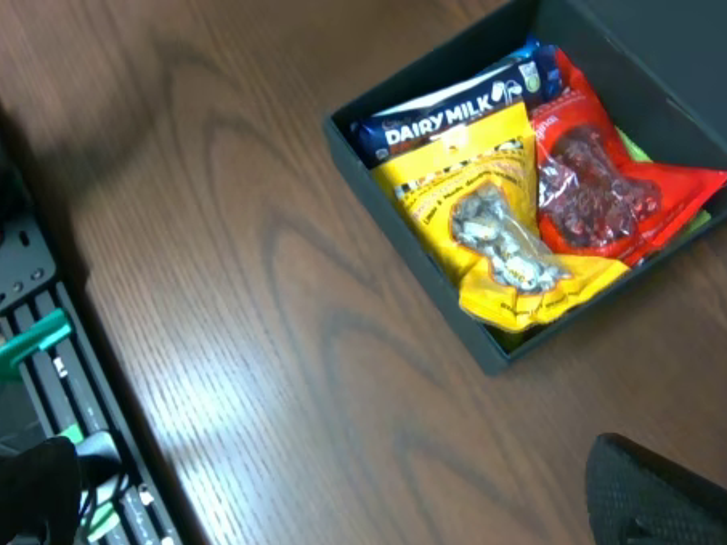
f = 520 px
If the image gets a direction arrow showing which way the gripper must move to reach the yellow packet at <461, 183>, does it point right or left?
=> right
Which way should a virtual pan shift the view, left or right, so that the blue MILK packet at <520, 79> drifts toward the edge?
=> left
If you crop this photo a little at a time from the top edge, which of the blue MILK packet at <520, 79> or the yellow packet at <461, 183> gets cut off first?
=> the blue MILK packet
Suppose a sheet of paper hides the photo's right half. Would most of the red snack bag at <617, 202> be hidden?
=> yes
